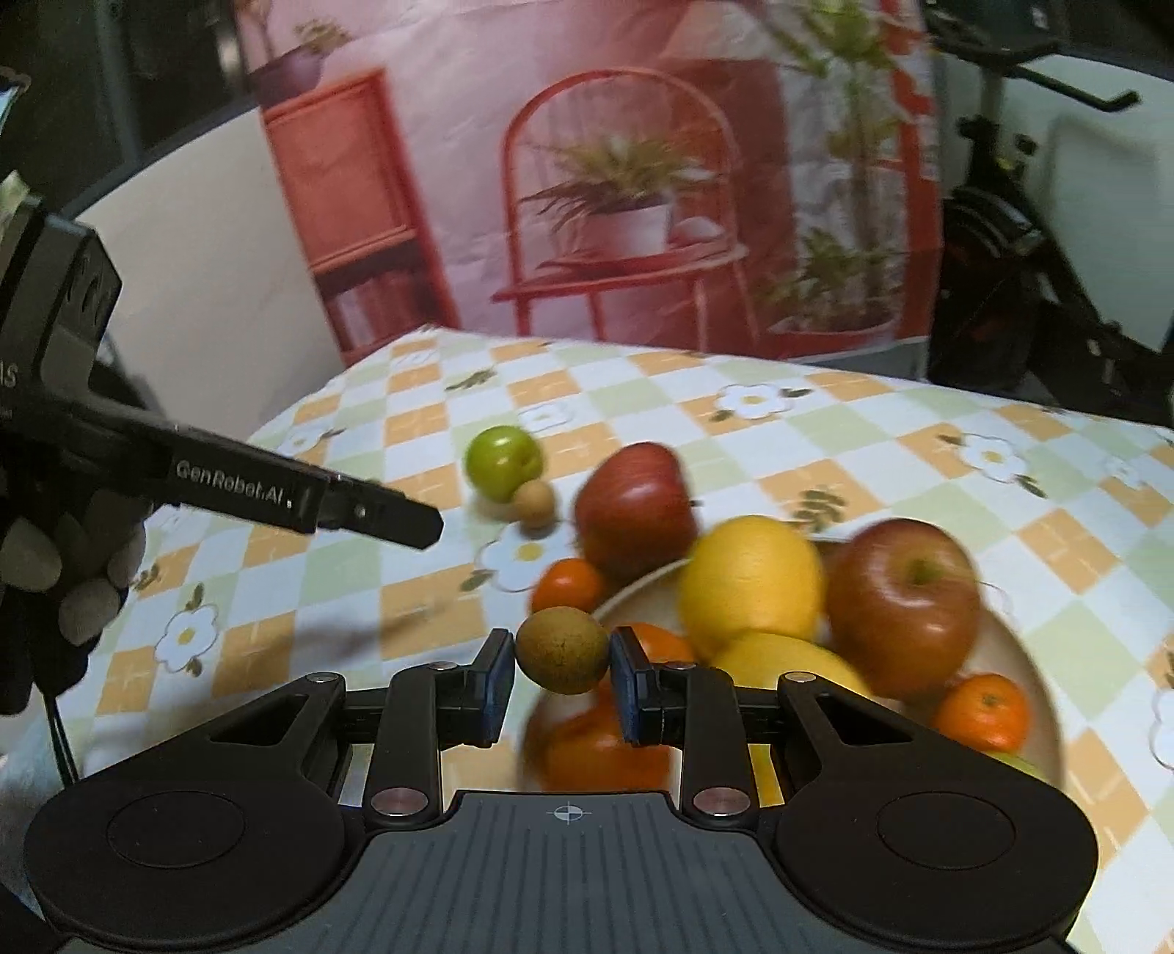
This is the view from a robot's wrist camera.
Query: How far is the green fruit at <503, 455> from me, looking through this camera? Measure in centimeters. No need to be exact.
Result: 31 centimeters
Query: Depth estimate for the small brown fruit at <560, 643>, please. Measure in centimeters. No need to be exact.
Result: 13 centimeters
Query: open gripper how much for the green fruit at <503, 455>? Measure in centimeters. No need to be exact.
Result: 4 centimeters
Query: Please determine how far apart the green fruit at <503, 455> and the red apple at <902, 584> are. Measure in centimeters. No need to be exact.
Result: 22 centimeters
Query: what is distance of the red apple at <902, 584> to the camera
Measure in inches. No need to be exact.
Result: 6 inches
